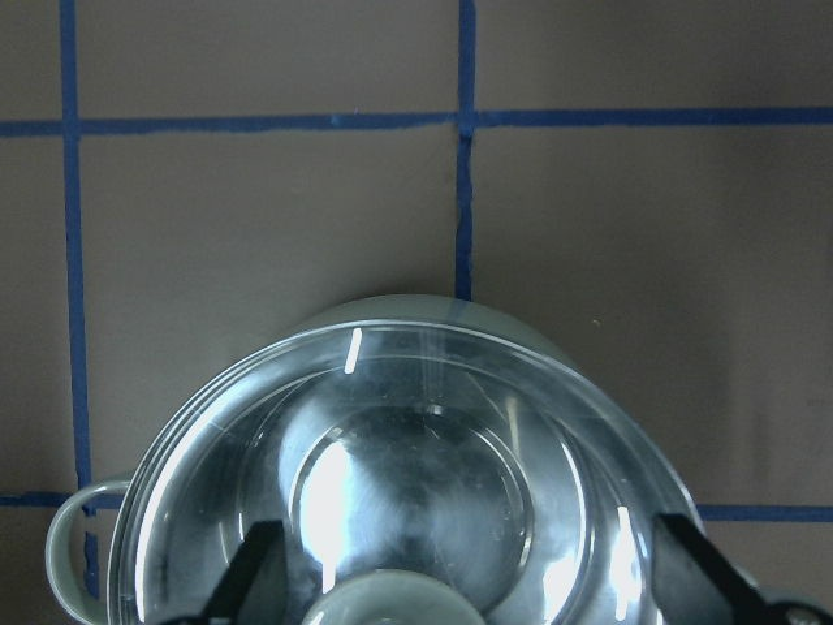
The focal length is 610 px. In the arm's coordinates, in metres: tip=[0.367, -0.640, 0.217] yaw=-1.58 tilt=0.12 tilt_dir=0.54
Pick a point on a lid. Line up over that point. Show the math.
Lid: pixel (392, 483)
Going straight down, the gripper lands at: (462, 415)
Gap right in the picture ≈ -0.041 m
Gap up in the picture ≈ -0.039 m
Picture right, in the arm's axes = (cos(yaw), sin(yaw)) = (cos(-1.58), sin(-1.58)) = (-0.009, -1.000)
Picture up, in the arm's axes = (-sin(yaw), cos(yaw)) = (1.000, -0.009)
Move = gap right · picture right + gap up · picture up = -0.041 · (-0.009, -1.000) + (-0.039) · (1.000, -0.009) = (-0.039, 0.041) m
Target = tip + move = (0.367, -0.640) + (-0.039, 0.041) = (0.328, -0.599) m
Length of the move = √((-0.039)² + 0.041²) = 0.057 m
Lined up before the move (within 0.02 m)? 0.057 ≥ 0.02, so no
